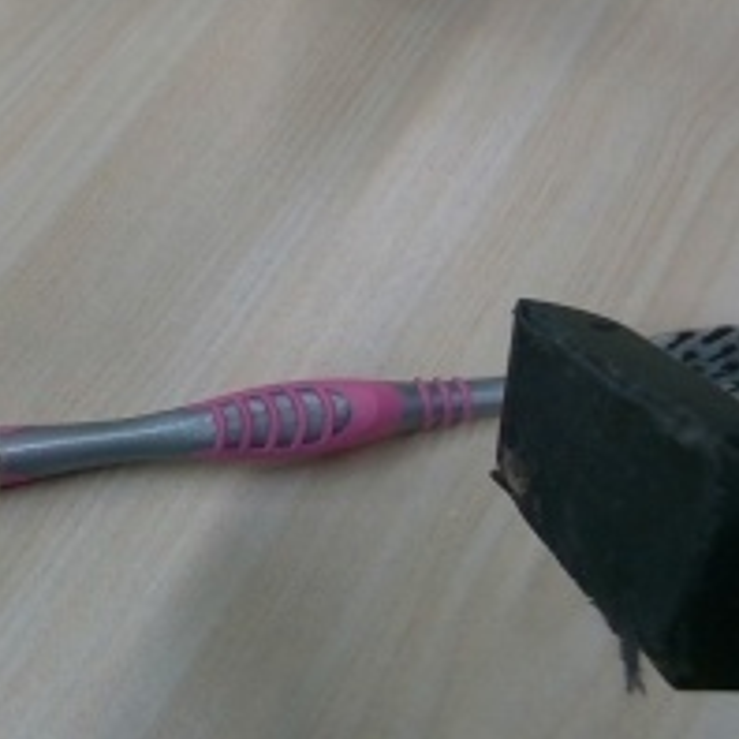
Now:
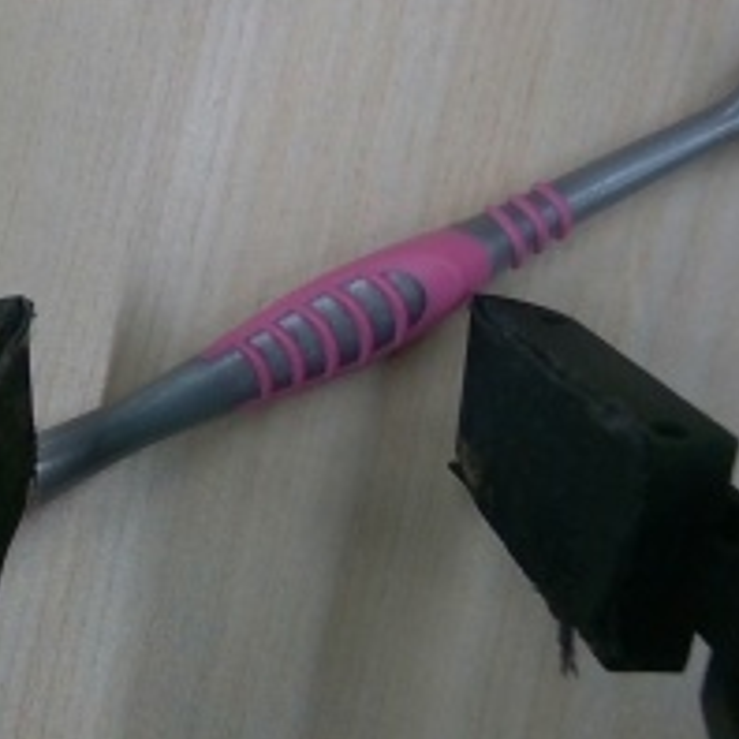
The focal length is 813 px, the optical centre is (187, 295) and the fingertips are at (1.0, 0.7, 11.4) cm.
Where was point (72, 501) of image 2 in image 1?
[45, 508]
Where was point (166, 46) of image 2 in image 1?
[244, 216]
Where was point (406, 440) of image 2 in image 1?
[306, 534]
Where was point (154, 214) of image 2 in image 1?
[193, 317]
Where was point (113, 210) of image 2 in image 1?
[166, 306]
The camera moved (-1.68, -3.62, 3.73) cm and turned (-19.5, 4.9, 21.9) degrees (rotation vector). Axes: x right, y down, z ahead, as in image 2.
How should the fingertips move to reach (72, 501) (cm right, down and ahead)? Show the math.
In image 1: (45, 508)
Lens distortion: small
Without the rotation = (45, 508) rotated by (19.5, -4.9, -21.9) degrees = (17, 283)
Parallax in y = 283 - 501 = -218 px
Pixels from centre = 283 - 295 = -12 px
Depth = (focal length × move down - pixels from centre × move ahead) / parallax = (813 × (-3.62) - (-12) × 3.73) / (-218) = (-2943.06 - (-44.76)) / (-218) = -2898.3 / (-218) = 13.3 cm
Right of the camera = (x - centre x) × depth / focal length = (72 - 187) × 13.3 / 813 = -1.9 cm
Down from the camera = (y - centre y) × depth / focal length = (501 - 295) × 13.3 / 813 = 3.4 cm
From the fingertips = (right, down, depth) - fingertips = (-1.9, 3.4, 13.3) - (1.0, 0.7, 11.4) = (-2.9, 2.7, 1.9) cm
Would closing now pinch that exact spot? no
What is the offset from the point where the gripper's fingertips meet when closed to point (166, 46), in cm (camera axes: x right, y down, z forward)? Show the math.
In image 1: (244, 216)
Lens distortion: small
Without the rotation = (244, 216) rotated by (19.5, -4.9, -21.9) degrees = (84, -82)
Parallax in y = -82 - 46 = -128 px
Pixels from centre = -82 - 295 = -377 px
Depth = (focal length × move down - pixels from centre × move ahead) / parallax = (813 × (-3.62) - (-377) × 3.73) / (-128) = (-2943.06 - (-1406.21)) / (-128) = -1536.85 / (-128) = 12.0 cm
Right of the camera = (x - centre x) × depth / focal length = (166 - 187) × 12.0 / 813 = -0.3 cm
Down from the camera = (y - centre y) × depth / focal length = (46 - 295) × 12.0 / 813 = -3.7 cm
From the fingertips = (right, down, depth) - fingertips = (-0.3, -3.7, 12.0) - (1.0, 0.7, 11.4) = (-1.3, -4.4, 0.6) cm
Would closing now pinch that exact spot? no
